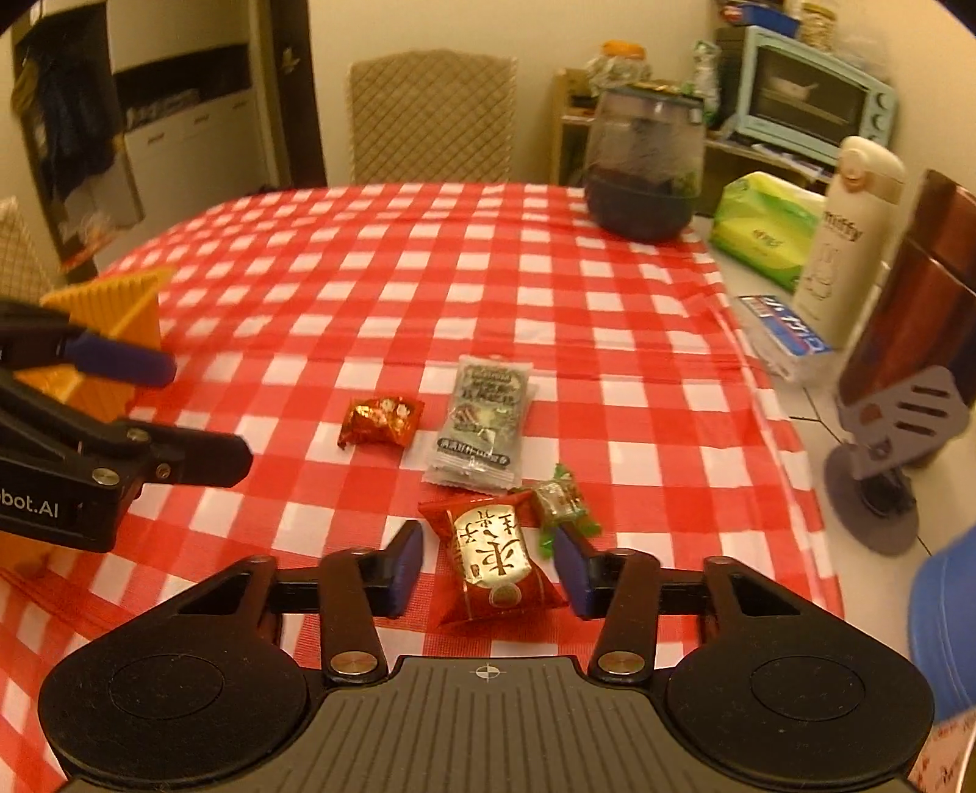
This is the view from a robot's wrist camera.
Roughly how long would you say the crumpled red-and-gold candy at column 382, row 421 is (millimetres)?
43 mm
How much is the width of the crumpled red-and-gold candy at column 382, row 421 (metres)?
0.027 m
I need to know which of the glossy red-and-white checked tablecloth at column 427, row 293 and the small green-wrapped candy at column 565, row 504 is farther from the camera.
the glossy red-and-white checked tablecloth
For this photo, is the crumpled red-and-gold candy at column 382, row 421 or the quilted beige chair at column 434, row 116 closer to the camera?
the crumpled red-and-gold candy
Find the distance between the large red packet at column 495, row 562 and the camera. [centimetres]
17.5 cm
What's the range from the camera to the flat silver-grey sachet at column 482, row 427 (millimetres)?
229 mm
